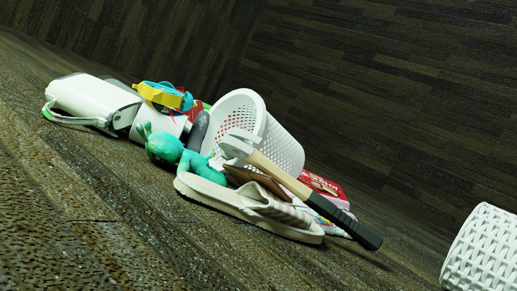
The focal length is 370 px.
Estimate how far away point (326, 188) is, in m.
1.02
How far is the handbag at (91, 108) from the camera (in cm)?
70.2
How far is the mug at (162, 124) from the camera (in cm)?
77.2
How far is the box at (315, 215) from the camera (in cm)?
79.0
